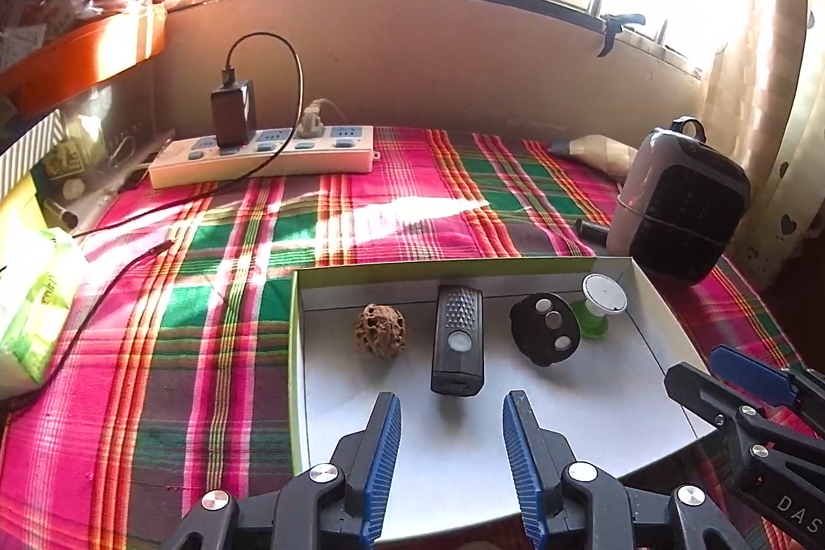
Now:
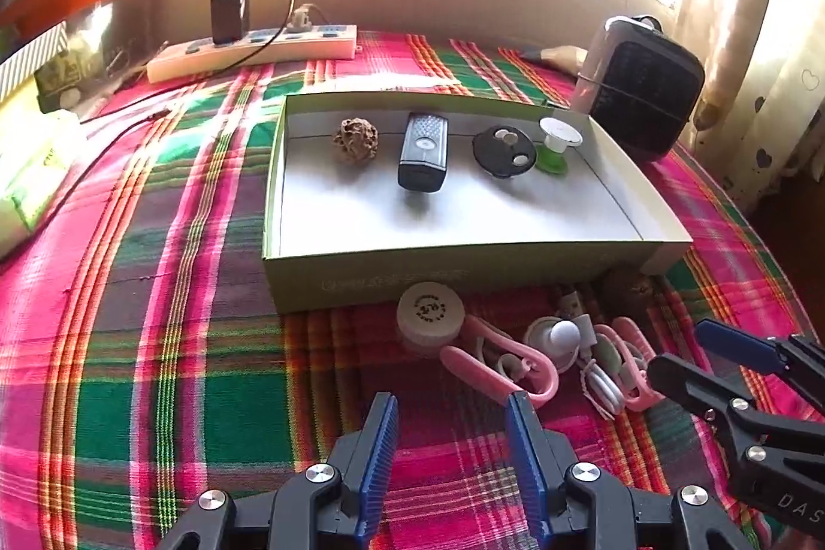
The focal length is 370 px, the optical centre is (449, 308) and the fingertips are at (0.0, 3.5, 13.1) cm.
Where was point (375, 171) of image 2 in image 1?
[404, 363]
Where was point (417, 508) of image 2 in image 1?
out of view
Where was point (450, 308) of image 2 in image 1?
out of view
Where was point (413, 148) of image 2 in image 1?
[448, 350]
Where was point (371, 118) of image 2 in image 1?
[396, 298]
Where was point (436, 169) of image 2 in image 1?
[473, 378]
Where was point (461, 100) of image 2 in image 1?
[494, 264]
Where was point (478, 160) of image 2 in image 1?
[517, 341]
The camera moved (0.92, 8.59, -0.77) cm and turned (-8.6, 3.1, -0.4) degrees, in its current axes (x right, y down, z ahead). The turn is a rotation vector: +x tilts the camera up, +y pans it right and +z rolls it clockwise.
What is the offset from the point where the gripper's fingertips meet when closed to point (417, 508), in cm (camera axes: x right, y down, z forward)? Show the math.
In image 1: out of view, so can't triangulate
Depth by eye ~ 12.1 cm
Right of the camera ~ -1.2 cm
Down from the camera ~ 7.3 cm
From the fingertips = (right, down, depth) - fingertips = (-1.2, 7.3, 12.1) - (0.0, 3.5, 13.1) = (-1.2, 3.8, -1.0) cm
Between the fingers? no
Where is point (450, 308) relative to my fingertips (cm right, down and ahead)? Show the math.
In image 1: out of view, so can't triangulate
Depth by eye ~ 15.0 cm
Right of the camera = (x - centre x) * depth / focal length = (450 - 449) * 15.0 / 370 = 0.0 cm
Down from the camera = (y - centre y) * depth / focal length = (308 - 308) * 15.0 / 370 = 0.0 cm
From the fingertips = (right, down, depth) - fingertips = (0.0, 0.0, 15.0) - (0.0, 3.5, 13.1) = (0.0, -3.5, 1.9) cm
Between the fingers? no
